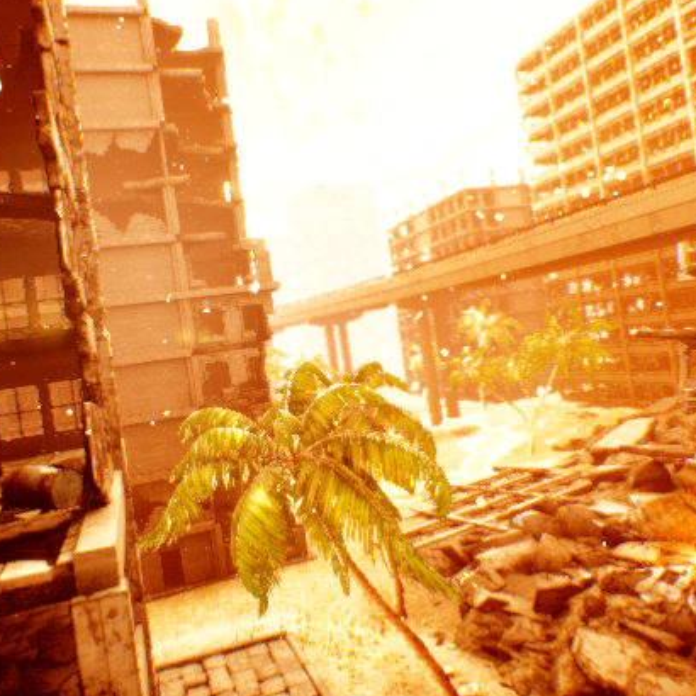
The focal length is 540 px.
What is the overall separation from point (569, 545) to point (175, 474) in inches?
800

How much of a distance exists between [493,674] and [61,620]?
13.7 m

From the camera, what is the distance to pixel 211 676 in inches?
755

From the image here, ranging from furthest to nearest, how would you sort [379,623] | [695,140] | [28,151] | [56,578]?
[695,140], [379,623], [28,151], [56,578]

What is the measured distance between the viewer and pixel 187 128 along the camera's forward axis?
35.7 m

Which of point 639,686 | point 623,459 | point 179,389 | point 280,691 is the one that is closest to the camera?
point 639,686

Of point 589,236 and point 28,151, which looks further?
point 589,236

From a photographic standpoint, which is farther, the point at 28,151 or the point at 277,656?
the point at 277,656

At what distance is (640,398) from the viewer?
65.4 metres

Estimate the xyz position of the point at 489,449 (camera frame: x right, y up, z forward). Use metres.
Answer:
(15.16, -11.17, 63.17)

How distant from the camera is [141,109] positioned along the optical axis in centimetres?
2803

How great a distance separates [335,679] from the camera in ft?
62.0

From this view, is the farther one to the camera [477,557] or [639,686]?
[477,557]

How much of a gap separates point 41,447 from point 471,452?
54718 mm

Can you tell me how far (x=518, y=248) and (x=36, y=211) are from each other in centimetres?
4819

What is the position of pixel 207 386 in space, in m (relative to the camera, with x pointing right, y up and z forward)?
(-10.37, -2.78, 38.54)

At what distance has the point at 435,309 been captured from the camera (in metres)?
76.4

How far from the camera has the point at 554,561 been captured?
967 inches

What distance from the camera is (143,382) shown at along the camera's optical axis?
27569mm

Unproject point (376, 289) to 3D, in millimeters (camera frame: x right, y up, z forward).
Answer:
(3307, 8032, 75420)

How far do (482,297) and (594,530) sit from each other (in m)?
56.6

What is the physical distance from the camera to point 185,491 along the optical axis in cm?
1514

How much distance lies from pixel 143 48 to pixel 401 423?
2401 centimetres
